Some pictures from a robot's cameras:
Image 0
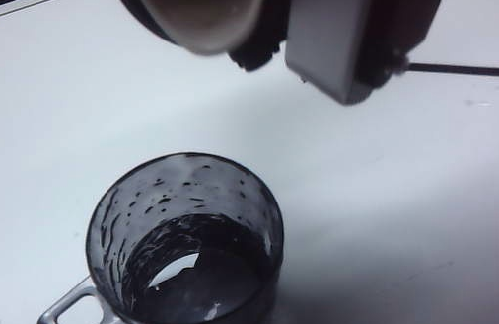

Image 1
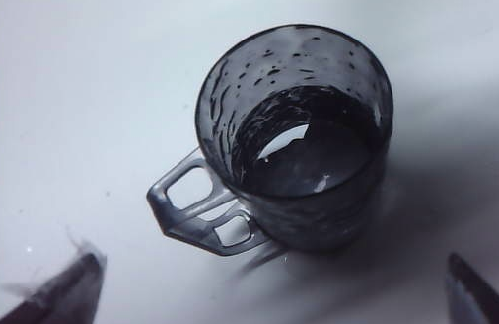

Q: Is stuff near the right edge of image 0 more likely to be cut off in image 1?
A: Yes
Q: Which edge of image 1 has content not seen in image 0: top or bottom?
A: Bottom
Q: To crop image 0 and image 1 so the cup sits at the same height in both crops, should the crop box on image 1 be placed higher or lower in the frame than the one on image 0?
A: Higher
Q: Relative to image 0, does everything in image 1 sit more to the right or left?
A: Right
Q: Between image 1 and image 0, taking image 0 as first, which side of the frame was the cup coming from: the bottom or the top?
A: The bottom
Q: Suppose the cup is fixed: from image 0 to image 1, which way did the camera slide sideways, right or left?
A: Left
